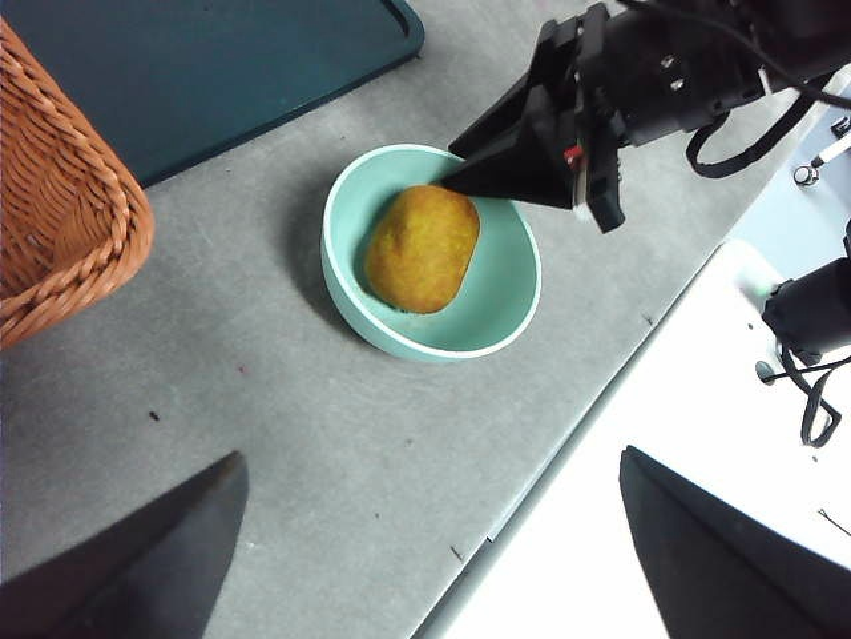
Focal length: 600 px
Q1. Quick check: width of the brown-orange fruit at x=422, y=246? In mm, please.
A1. Roughly 55mm.

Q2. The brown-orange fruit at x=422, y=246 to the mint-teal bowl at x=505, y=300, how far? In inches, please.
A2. About 2.2in.

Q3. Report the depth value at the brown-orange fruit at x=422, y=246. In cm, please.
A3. 31.4cm from the camera.

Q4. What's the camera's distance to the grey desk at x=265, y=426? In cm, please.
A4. It's 28.9cm away.

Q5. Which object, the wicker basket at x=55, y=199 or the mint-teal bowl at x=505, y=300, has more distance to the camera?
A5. the mint-teal bowl

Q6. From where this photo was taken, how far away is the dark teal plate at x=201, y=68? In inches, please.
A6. The dark teal plate at x=201, y=68 sits about 13.6in away.

